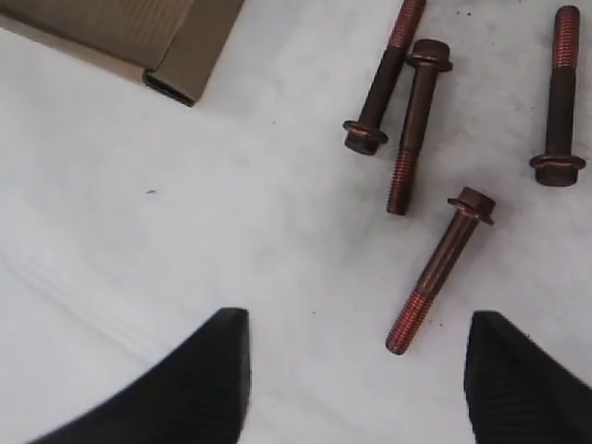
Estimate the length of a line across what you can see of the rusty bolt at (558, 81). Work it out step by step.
Actual span ≈ 7.2 cm
Edge pixels: (558, 12), (558, 185)
Span in pixels = 185 - 12 = 173 px
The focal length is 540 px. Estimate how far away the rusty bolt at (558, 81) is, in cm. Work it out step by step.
Distance = focal length × actual span / span in pixels = 540 × 7.2 / 173 = 22.5 cm
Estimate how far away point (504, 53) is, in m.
0.230
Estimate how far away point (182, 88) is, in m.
0.242
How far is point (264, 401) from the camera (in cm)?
23.6
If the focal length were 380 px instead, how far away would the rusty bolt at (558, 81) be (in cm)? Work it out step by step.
Distance = focal length × actual span / span in pixels = 380 × 7.2 / 173 = 15.8 cm
